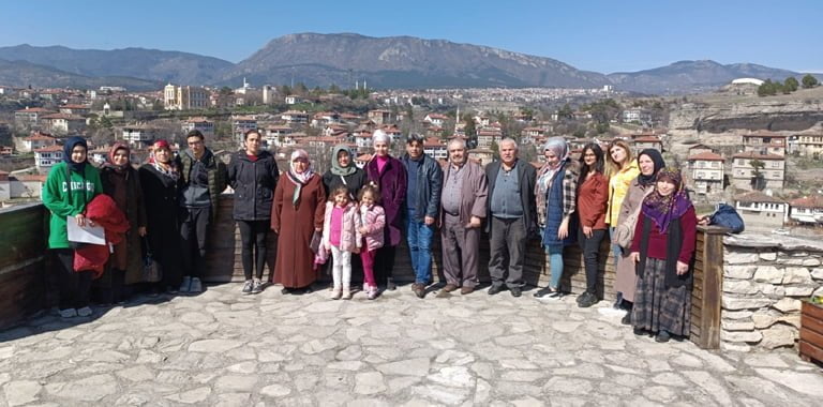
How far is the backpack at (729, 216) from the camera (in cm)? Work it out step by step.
Edge pixels: (710, 215), (744, 228)
Physical size ≈ 23.8 cm
Apparent size = sqrt((744 - 710)^2 + (228 - 215)^2) = 36 px
Focal length ≈ 560 px
Distance from the camera = focal length * physical size / apparent size = 560 * 23.8 / 36 = 370.2 cm
